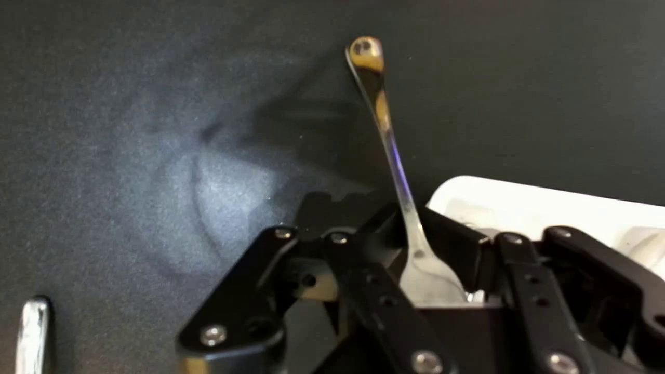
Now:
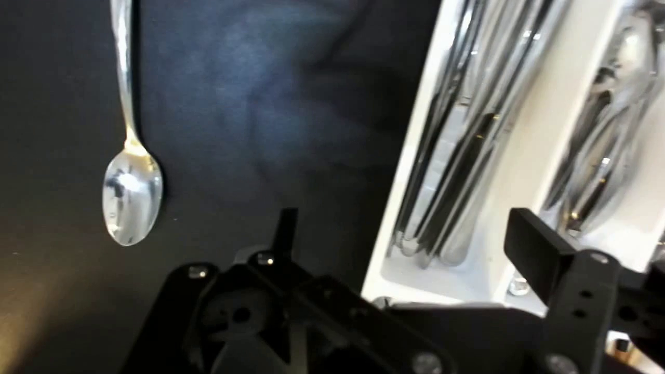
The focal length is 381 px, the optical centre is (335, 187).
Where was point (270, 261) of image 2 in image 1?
on the gripper
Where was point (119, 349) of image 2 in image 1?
out of view
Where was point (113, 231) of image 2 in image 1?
out of view
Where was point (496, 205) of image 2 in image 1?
out of view
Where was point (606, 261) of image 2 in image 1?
on the gripper
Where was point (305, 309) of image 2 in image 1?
on the gripper
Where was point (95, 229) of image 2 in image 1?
out of view
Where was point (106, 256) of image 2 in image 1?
out of view
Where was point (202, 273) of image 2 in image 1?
on the gripper
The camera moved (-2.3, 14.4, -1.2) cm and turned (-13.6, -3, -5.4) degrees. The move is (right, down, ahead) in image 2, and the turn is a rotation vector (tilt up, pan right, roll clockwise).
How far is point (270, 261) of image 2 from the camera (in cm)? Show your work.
Same point in image 1: it moves with the camera, so can't triangulate
Depth by eye ≈ 11.4 cm
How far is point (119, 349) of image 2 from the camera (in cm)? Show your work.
Same point in image 1: out of view, so can't triangulate
Depth by eye ≈ 31.2 cm
